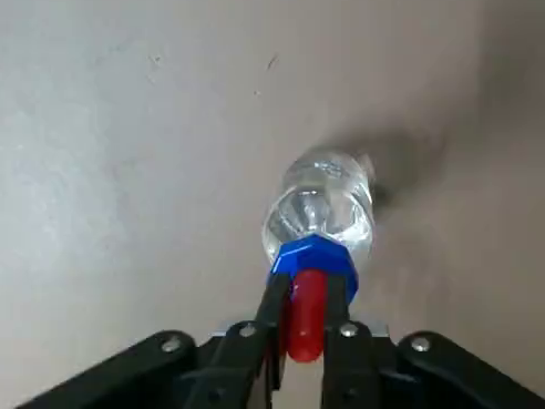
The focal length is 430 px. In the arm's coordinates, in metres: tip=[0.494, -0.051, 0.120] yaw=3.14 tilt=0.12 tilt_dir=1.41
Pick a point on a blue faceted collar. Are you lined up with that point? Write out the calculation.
Blue faceted collar: at (316, 256)
Spot straight below the gripper: (310, 295)
Offset right in the image: about 0.002 m
Offset up in the image: about 0.009 m
Image right, in the arm's axes = (cos(yaw), sin(yaw)) = (cos(3.14), sin(3.14)) = (-1.000, 0.002)
Image up, in the arm's axes = (-sin(yaw), cos(yaw)) = (-0.002, -1.000)
Move = offset right * image right + offset up * image up = 0.002 * (-1.000, 0.002) + 0.009 * (-0.002, -1.000) = (-0.002, -0.009) m
New position = tip + move = (0.494, -0.051) + (-0.002, -0.009) = (0.492, -0.060) m
Distance to move = sqrt((-0.002)^2 + (-0.009)^2) = 0.009 m
Lined up (within 0.02 m)? 0.009 < 0.02, so yes
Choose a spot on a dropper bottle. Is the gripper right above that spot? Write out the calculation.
Dropper bottle: at (321, 204)
Spot straight below the gripper: (310, 295)
Offset right in the image: about 0.002 m
Offset up in the image: about 0.013 m
Image right, in the arm's axes = (cos(yaw), sin(yaw)) = (cos(3.14), sin(3.14)) = (-1.000, 0.002)
Image up, in the arm's axes = (-sin(yaw), cos(yaw)) = (-0.002, -1.000)
Move = offset right * image right + offset up * image up = 0.002 * (-1.000, 0.002) + 0.013 * (-0.002, -1.000) = (-0.002, -0.013) m
New position = tip + move = (0.494, -0.051) + (-0.002, -0.013) = (0.492, -0.064) m
Distance to move = sqrt((-0.002)^2 + (-0.013)^2) = 0.013 m
Lined up (within 0.02 m)? 0.013 < 0.02, so yes
